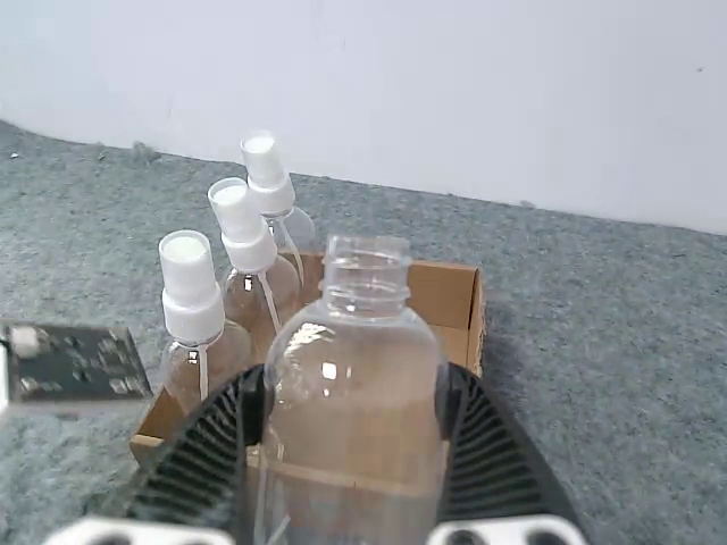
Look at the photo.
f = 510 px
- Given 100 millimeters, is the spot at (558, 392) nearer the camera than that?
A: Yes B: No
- B: No
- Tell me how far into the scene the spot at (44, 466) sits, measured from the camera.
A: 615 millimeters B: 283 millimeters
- B: 283 millimeters
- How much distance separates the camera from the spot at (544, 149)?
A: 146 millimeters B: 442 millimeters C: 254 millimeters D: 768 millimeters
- B: 442 millimeters
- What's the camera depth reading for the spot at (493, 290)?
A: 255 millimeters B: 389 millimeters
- B: 389 millimeters
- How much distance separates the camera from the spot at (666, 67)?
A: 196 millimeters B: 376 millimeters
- B: 376 millimeters
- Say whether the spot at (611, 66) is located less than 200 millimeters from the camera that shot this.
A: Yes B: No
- B: No
